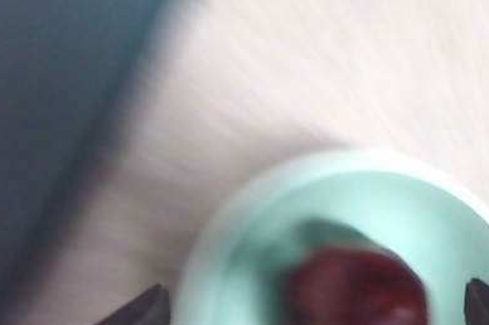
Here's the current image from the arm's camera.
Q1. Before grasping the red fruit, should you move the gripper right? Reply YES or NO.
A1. YES

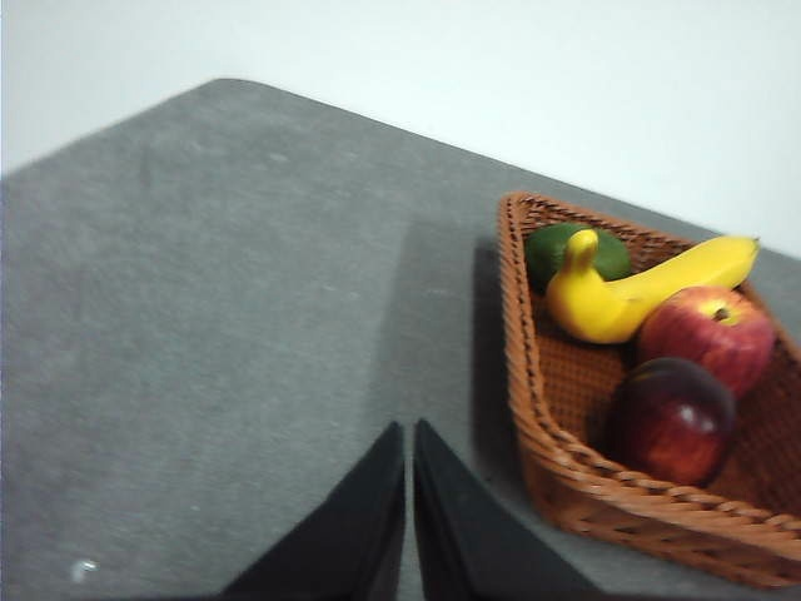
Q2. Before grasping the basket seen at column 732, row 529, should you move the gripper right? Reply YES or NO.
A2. YES

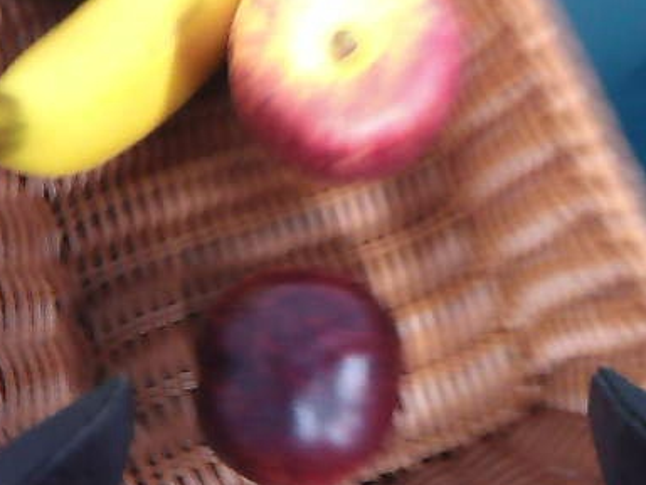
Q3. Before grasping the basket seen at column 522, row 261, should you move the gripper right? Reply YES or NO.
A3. YES

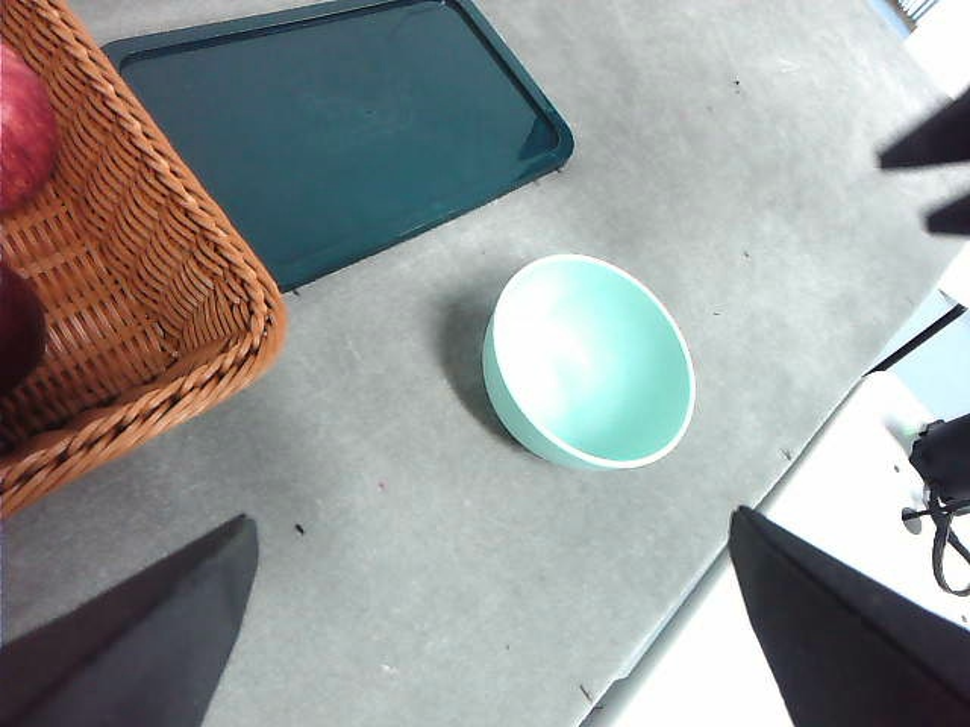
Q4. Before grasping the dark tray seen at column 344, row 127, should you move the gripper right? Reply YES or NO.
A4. NO

